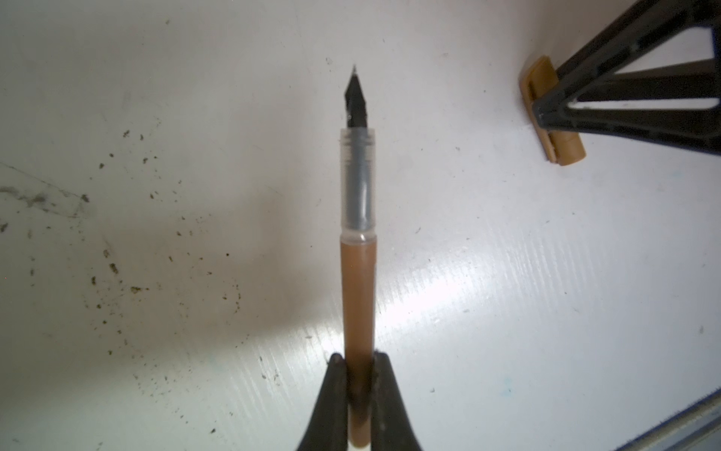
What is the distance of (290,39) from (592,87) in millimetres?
145

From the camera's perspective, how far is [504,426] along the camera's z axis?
15.8 cm

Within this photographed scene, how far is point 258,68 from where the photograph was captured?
0.403 feet

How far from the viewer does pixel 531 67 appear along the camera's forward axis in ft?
0.456

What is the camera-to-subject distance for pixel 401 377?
146 millimetres

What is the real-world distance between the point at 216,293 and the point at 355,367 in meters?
0.084

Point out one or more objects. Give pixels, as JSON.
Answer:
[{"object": "brown pen", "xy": [359, 282]}]

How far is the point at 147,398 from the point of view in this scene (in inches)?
5.02

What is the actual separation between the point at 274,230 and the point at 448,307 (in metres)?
0.106

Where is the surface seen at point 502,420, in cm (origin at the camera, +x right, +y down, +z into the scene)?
(9.0, 11.5, 15.8)

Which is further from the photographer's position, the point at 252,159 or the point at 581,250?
the point at 581,250

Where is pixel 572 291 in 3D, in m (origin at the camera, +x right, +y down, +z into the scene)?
(0.134, 0.039, 0.158)

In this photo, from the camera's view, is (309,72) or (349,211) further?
(309,72)

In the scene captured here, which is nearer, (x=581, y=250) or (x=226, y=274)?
(x=226, y=274)

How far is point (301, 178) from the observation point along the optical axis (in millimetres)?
129

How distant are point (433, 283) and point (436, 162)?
63mm

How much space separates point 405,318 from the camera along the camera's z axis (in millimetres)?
143

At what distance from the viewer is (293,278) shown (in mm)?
133
